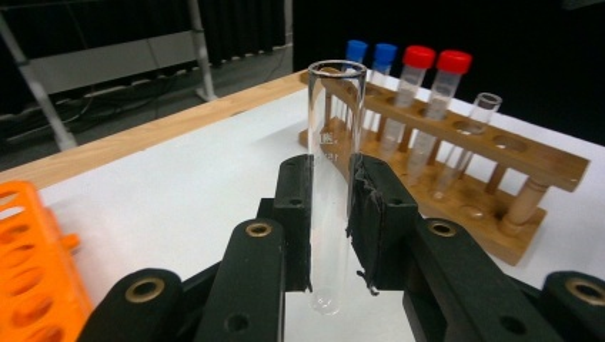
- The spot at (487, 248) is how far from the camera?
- Approximately 24.6 centimeters
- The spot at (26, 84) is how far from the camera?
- Approximately 160.1 centimeters
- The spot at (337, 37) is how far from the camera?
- Approximately 126.9 centimeters
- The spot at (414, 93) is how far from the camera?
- Approximately 25.4 centimeters
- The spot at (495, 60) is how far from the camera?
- Approximately 84.7 centimeters
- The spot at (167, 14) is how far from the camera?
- Approximately 180.2 centimeters
